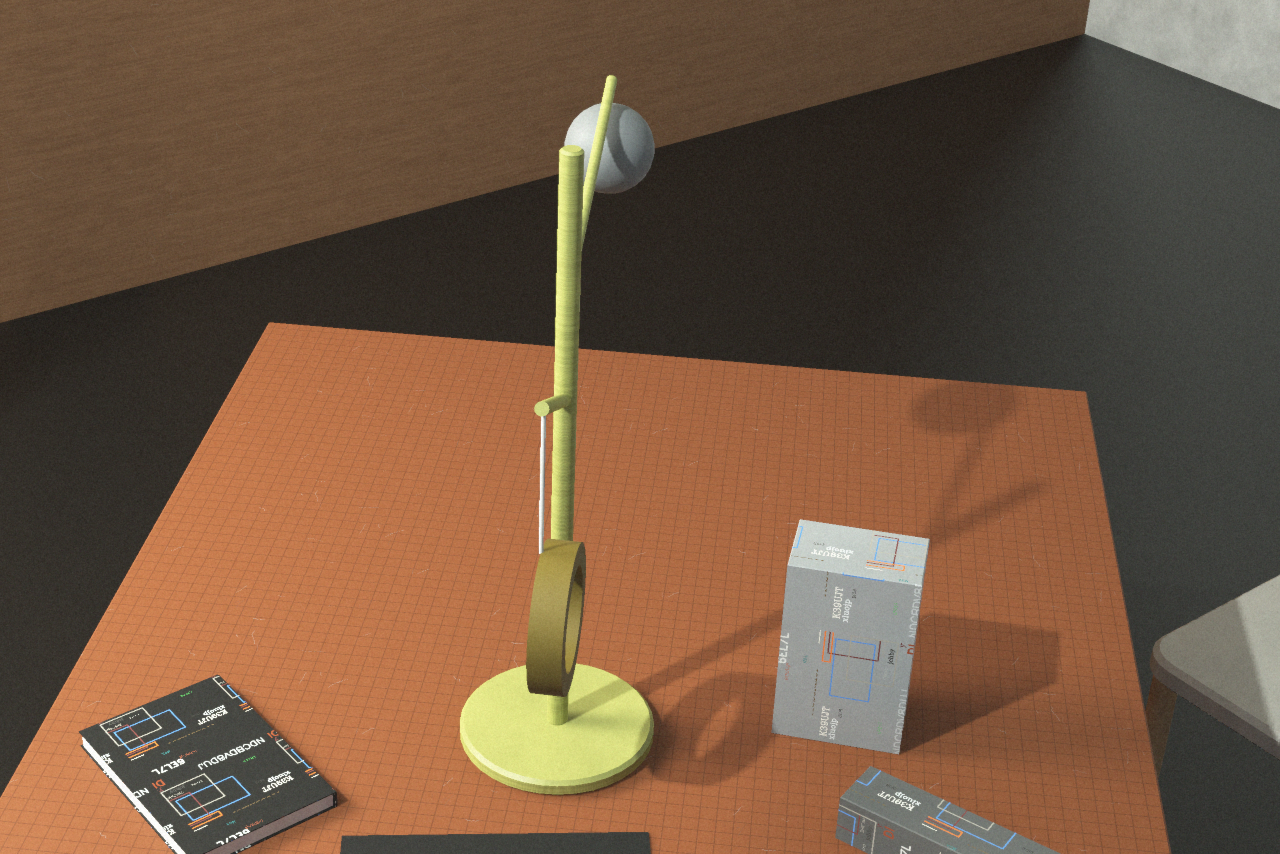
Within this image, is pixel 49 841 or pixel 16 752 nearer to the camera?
pixel 49 841

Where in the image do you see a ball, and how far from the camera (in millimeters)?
(618,148), 1456 millimeters

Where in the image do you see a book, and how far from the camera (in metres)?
(207, 770), 1.483 metres

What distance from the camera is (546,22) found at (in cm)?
400.5

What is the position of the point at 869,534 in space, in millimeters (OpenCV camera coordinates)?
(174, 82, 1528)

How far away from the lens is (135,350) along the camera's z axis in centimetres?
347.1

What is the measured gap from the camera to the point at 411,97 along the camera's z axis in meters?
3.88

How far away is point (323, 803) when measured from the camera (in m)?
1.47

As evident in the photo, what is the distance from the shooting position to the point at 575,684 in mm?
1590

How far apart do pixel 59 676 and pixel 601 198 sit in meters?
1.76

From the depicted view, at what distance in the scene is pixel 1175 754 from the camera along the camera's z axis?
2647 mm

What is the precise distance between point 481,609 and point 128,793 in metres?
0.35

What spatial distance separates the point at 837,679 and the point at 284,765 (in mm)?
420

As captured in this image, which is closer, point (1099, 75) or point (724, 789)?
point (724, 789)

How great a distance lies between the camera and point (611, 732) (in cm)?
154.1

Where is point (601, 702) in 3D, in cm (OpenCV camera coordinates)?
(-3.0, 21.6, 157.2)

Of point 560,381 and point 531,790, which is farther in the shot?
point 531,790

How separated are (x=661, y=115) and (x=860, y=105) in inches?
21.68

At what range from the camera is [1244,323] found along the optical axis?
3734mm
